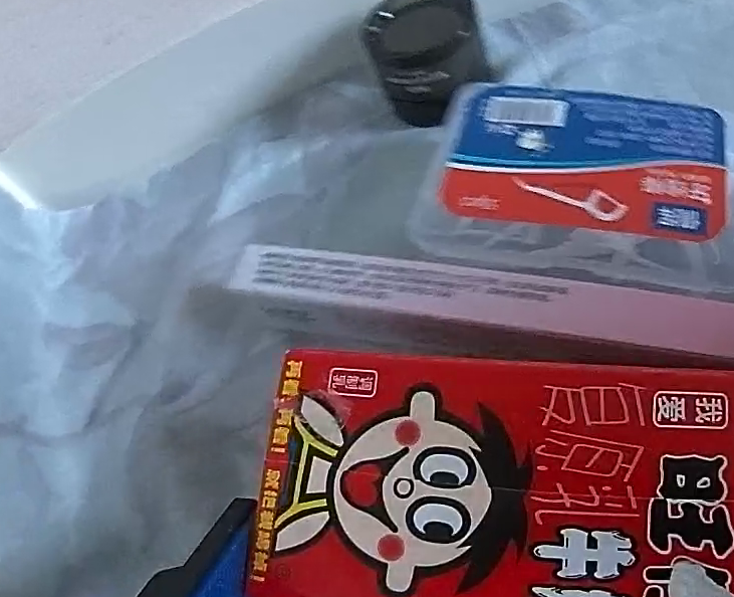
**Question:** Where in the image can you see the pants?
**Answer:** No pants visible

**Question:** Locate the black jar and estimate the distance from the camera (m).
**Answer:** [420, 46], 0.163 meters

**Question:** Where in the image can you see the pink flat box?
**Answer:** [505, 310]

